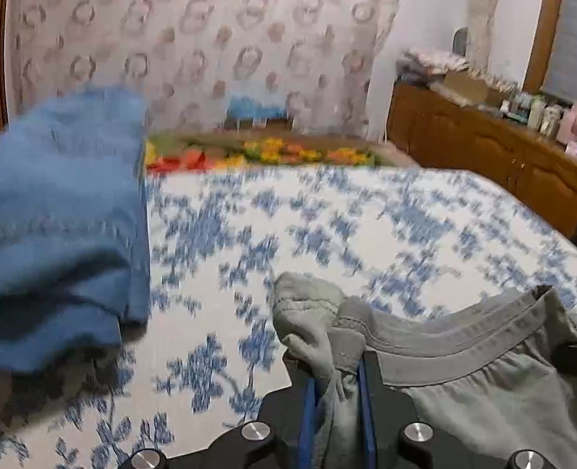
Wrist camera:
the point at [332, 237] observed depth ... 12.7 inches
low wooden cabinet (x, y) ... [511, 164]
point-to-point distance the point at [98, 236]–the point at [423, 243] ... 10.9 inches
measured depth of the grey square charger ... not in the image
